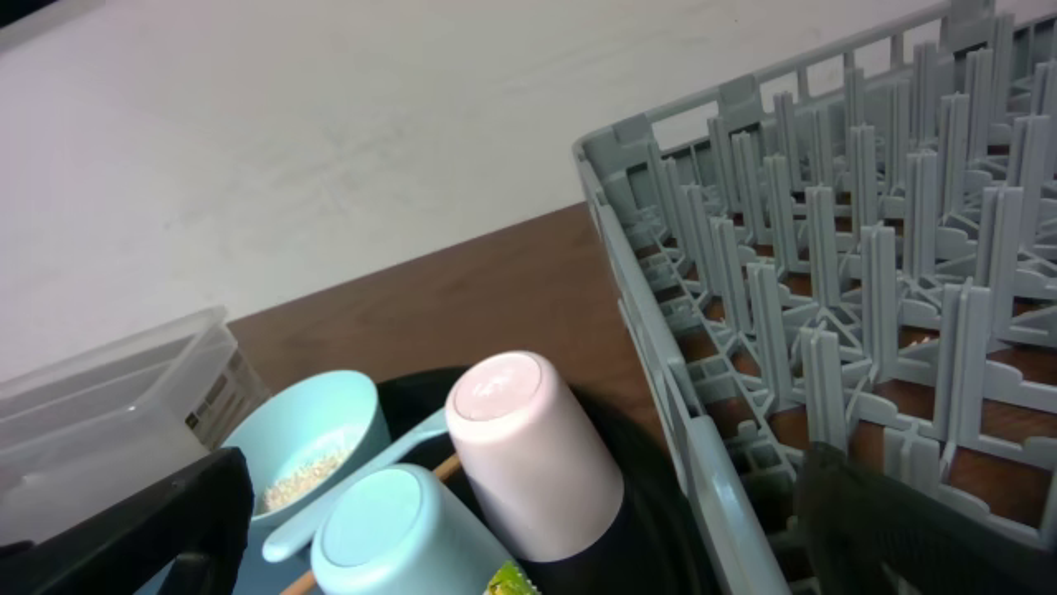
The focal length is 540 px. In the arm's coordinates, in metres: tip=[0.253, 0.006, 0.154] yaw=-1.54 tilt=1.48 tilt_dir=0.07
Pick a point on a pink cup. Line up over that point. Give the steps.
Pink cup: at (545, 476)
Spot straight below the gripper: below the picture
Error right in the picture ≈ -0.034 m
Error up in the picture ≈ 0.103 m
Picture right, in the arm's axes = (cos(yaw), sin(yaw)) = (cos(-1.54), sin(-1.54)) = (0.031, -1.000)
Picture up, in the arm's axes = (-sin(yaw), cos(yaw)) = (1.000, 0.031)
Move = error right · picture right + error up · picture up = -0.034 · (0.031, -1.000) + 0.103 · (1.000, 0.031) = (0.102, 0.037) m
Goal = tip + move = (0.253, 0.006) + (0.102, 0.037) = (0.355, 0.043) m
Length of the move = √(0.102² + 0.037²) = 0.109 m
Lined up to begin with (within 0.02 m)? 0.109 ≥ 0.02, so no
